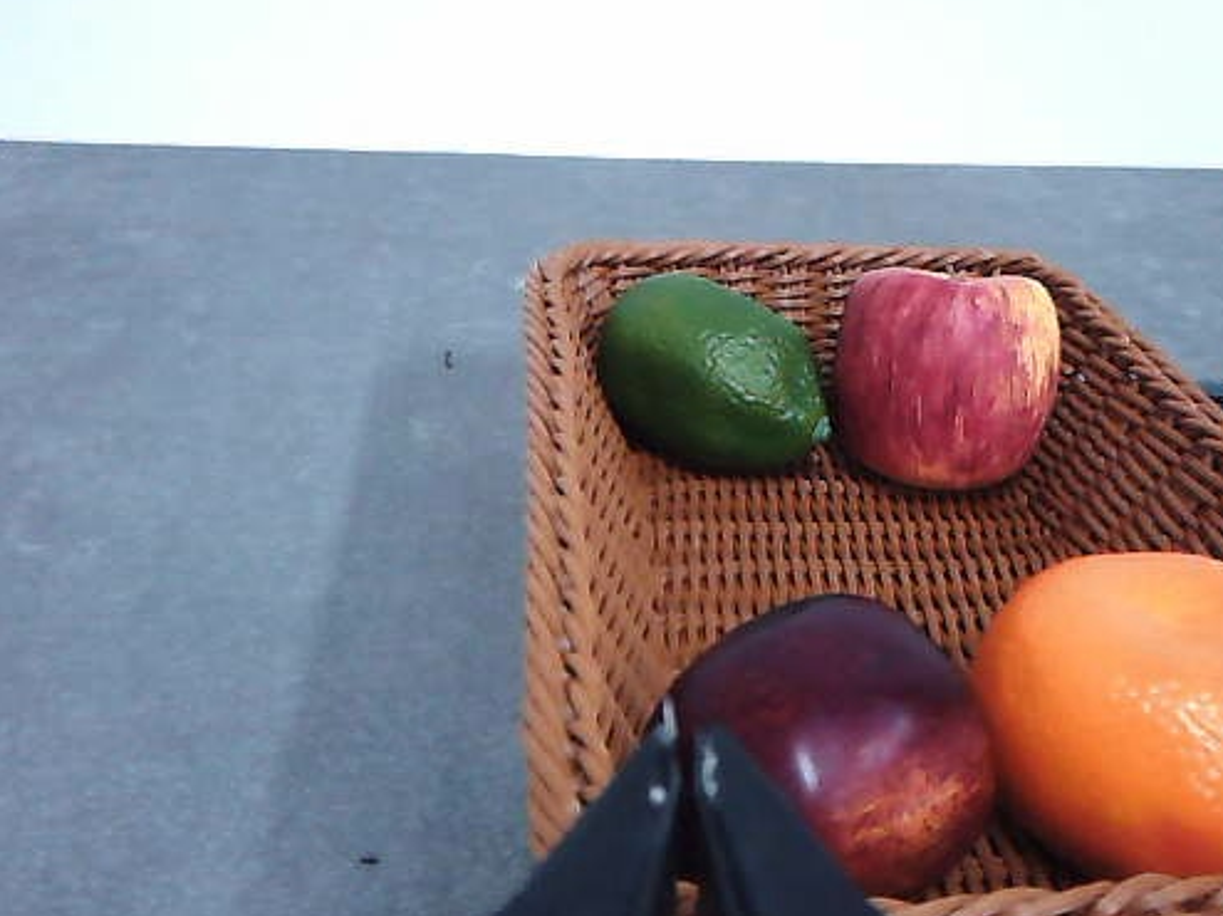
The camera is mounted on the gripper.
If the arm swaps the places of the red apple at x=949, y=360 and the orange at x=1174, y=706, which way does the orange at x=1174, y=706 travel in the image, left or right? Left
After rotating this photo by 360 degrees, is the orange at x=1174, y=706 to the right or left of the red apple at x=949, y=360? Right
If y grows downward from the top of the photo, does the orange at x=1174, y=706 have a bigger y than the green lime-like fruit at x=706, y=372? Yes
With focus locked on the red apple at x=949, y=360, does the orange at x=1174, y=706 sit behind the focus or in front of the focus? In front of the focus
